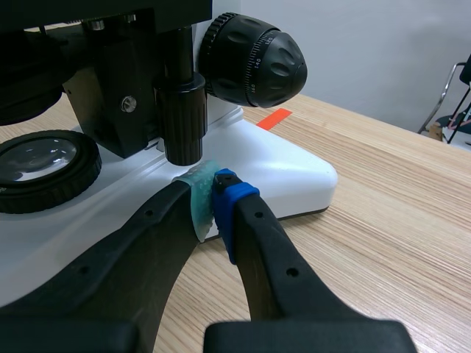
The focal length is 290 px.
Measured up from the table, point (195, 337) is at 0.0 centimetres.
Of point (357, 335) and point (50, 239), point (50, 239) is lower.
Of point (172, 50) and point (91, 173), point (172, 50) is higher.
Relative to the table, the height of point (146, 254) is 11.8 centimetres.
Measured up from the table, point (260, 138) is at 5.7 centimetres.
